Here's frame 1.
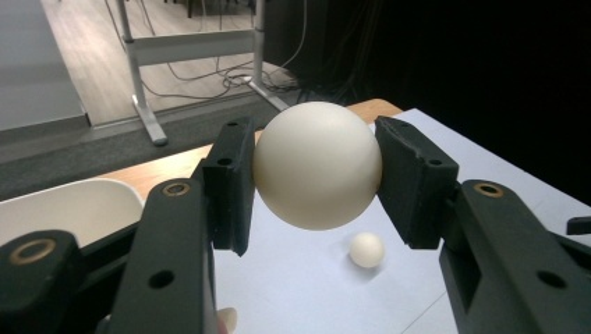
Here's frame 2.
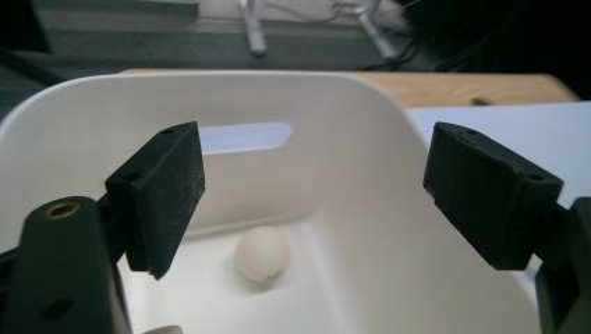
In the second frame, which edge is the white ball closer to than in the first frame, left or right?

left

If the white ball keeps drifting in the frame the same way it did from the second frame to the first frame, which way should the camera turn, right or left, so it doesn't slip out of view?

right

